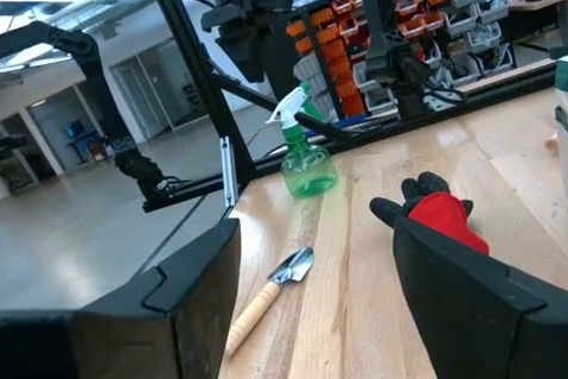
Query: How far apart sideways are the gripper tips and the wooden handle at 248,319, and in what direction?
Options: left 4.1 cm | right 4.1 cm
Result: left 4.1 cm
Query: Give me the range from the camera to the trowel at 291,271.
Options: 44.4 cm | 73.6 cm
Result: 44.4 cm
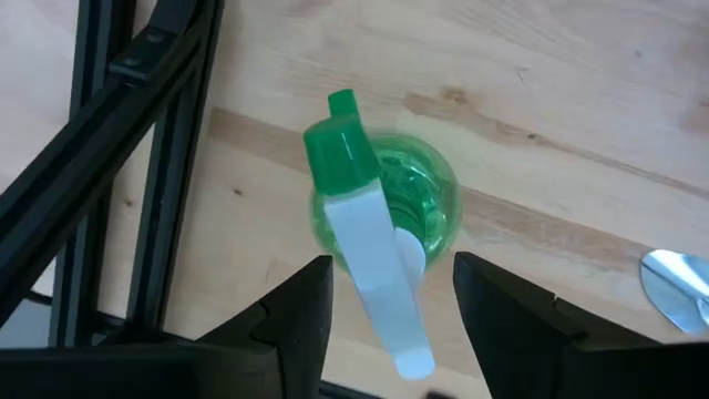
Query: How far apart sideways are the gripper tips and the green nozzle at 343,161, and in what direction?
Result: Left 1.3 cm.
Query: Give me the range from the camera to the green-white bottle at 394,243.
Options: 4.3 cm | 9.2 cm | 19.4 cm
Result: 9.2 cm
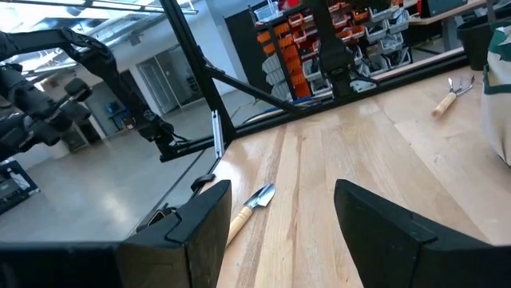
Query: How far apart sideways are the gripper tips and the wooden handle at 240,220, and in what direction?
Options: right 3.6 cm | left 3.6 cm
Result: left 3.6 cm
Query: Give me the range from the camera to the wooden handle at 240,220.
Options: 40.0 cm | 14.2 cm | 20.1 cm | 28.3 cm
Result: 40.0 cm
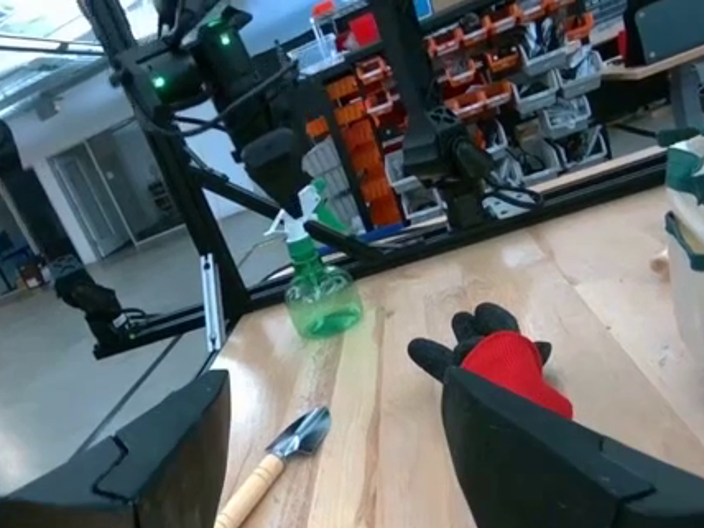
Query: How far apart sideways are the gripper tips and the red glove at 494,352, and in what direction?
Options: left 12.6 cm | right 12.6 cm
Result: right 12.6 cm
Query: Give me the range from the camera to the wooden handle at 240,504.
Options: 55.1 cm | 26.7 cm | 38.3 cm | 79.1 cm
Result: 38.3 cm
